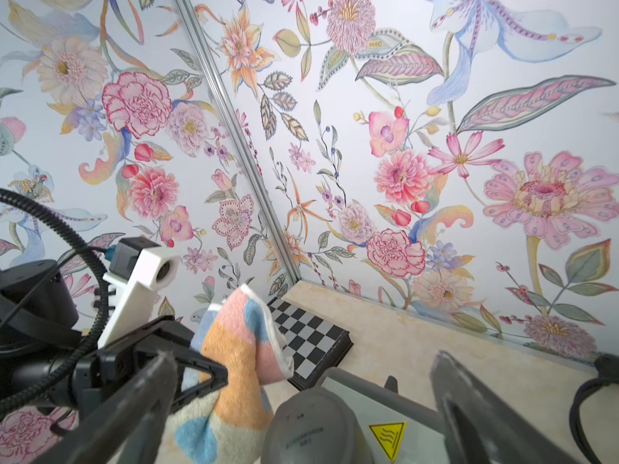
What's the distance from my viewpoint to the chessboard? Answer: 26.0 inches.
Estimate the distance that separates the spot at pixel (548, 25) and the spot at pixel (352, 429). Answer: 18.2 inches.
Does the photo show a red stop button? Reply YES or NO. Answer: NO.
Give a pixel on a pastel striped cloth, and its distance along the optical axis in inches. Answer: (237, 353), 8.8 inches
